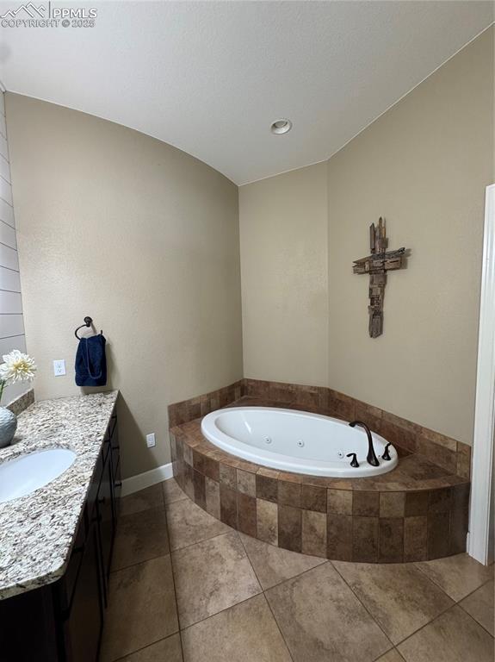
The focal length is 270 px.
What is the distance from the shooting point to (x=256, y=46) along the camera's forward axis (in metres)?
1.41

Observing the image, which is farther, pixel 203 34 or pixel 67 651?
pixel 203 34

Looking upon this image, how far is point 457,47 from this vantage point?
1.44 meters

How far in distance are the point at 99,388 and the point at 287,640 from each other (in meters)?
1.80

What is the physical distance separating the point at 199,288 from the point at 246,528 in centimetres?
190

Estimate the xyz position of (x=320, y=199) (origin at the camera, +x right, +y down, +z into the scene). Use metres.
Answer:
(0.71, -1.27, 2.57)

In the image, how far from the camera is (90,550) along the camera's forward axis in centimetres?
102

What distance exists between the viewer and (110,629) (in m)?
1.23

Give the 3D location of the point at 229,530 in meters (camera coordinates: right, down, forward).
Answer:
(-0.12, 1.33, 1.77)

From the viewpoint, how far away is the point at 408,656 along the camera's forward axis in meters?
1.11

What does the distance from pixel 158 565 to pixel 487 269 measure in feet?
8.04

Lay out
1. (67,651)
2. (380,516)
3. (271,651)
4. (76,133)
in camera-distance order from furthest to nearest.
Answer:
(76,133)
(380,516)
(271,651)
(67,651)

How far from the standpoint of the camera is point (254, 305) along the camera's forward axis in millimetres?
2926

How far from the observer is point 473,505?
4.98 feet

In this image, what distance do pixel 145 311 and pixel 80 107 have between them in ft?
4.75

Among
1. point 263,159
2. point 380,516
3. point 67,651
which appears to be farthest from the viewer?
point 263,159

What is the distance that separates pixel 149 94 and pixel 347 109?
1.34m

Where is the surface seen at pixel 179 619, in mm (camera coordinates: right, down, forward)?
(-326, 1380, 1274)

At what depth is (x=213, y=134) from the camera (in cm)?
211

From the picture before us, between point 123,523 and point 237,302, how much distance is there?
2.11 m

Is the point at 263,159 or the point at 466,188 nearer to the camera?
the point at 466,188

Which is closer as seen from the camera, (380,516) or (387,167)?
(380,516)

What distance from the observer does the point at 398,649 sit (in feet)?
3.73
